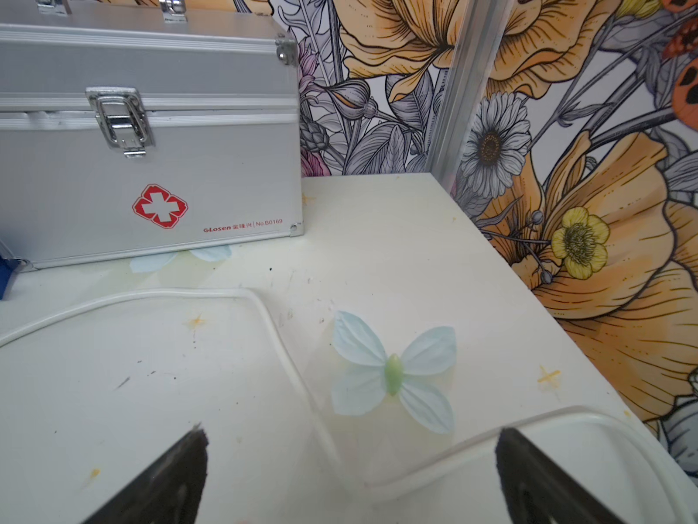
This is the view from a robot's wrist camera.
the depth at point <249, 314>?
(A) 17 cm
(B) 25 cm
Answer:
(B) 25 cm
Range to point <444, 285>?
(A) 10 cm
(B) 29 cm
(C) 6 cm
(D) 17 cm
Answer:
(B) 29 cm
What distance is point <72, 233> from the camera at?
(A) 16 cm
(B) 11 cm
(C) 7 cm
(D) 25 cm
Answer:
(D) 25 cm
Could you estimate how far point <663, 408> is from the camera?
(A) 36 cm
(B) 23 cm
Answer:
(B) 23 cm
Which is closest to the camera between point <64, 294> and point <269, 414>?
(A) point <64, 294>
(B) point <269, 414>
Answer:
(B) point <269, 414>
